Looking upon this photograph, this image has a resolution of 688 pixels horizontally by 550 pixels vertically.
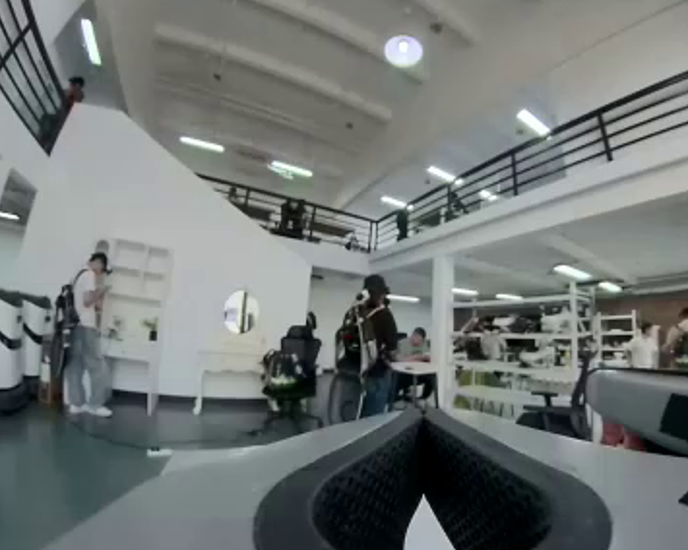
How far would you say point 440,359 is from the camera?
379.8 cm

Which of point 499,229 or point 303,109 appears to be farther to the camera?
point 303,109

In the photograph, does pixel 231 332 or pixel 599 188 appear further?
pixel 231 332

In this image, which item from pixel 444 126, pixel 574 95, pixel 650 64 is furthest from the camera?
pixel 444 126

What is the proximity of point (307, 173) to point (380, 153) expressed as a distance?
7.743ft

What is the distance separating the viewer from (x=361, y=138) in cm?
679.7

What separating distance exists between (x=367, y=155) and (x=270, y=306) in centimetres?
464.9

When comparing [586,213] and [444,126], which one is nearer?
[586,213]

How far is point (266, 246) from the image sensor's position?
394.2cm

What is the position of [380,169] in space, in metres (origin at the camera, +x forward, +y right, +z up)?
(6.258, 0.755, 2.345)

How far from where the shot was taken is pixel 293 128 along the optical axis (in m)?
6.499

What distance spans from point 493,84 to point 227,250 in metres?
4.525

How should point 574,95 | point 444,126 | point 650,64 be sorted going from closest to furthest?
point 650,64 < point 574,95 < point 444,126

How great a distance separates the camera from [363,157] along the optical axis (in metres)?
7.043

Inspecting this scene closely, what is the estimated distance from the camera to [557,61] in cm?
267.8

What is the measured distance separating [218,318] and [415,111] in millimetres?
5059

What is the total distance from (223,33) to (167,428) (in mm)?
5899

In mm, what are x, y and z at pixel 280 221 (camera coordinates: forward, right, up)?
(5710, -1243, 1012)

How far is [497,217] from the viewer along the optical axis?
3166mm

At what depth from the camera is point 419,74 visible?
187.70 inches

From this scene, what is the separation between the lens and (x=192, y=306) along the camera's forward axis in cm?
348.8

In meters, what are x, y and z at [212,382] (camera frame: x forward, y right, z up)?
(3.533, -1.654, -1.303)

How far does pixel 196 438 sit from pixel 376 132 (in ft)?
21.751
